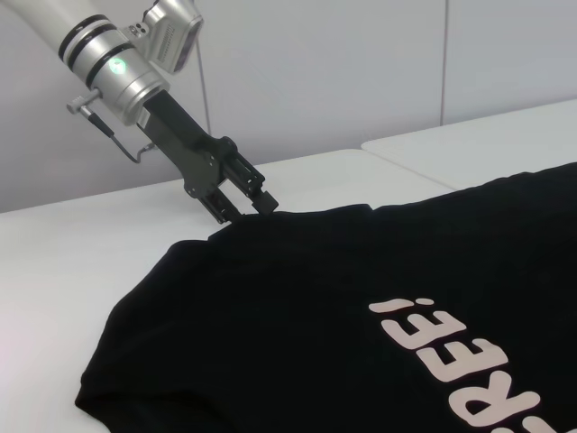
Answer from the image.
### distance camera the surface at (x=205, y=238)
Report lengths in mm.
Depth: 576 millimeters.

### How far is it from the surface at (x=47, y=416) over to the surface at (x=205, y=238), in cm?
Best guess: 26.1 centimeters.

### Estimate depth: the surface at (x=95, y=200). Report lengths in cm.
Maybe 71.1 centimeters.

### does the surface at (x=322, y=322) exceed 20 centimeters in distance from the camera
Yes

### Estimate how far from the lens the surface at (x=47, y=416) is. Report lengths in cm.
34.3 centimeters.

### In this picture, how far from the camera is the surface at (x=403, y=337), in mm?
The camera is 384 millimeters from the surface at (x=403, y=337).

